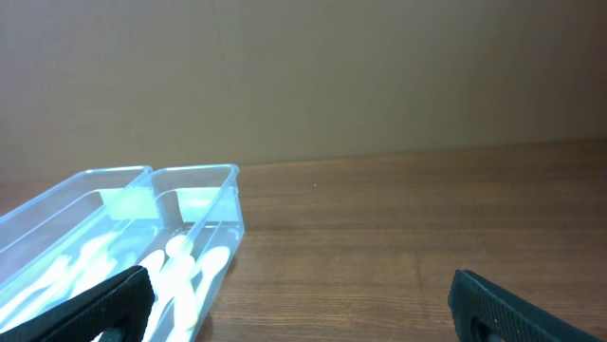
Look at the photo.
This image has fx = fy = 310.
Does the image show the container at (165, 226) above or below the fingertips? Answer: above
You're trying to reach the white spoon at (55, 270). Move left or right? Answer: left
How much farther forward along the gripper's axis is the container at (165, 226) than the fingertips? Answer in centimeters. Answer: ~32.0 cm
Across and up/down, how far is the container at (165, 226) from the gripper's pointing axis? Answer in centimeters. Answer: 21.1 cm left and 20.4 cm down
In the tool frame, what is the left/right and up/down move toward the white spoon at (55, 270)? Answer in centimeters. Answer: 32.0 cm left and 21.1 cm down
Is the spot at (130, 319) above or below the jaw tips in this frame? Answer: below
